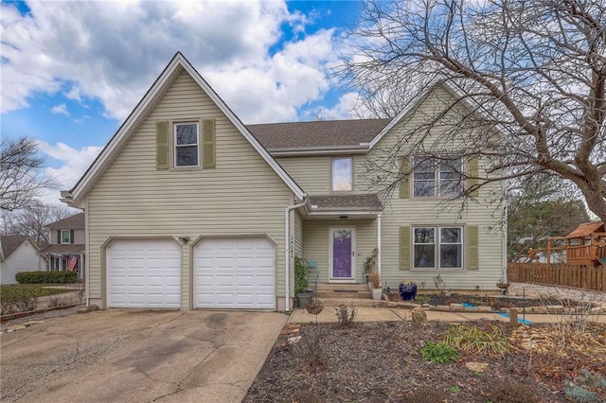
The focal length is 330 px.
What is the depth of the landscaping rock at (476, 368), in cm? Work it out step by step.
Edge pixels: (465, 365), (487, 367)
Physical size: about 30.1 cm
Size in the image = sqrt((487 - 465)^2 + (367 - 365)^2) = 22 px
Depth = focal length * physical size / size in the image = 330 * 30.1 / 22 = 451.5 cm
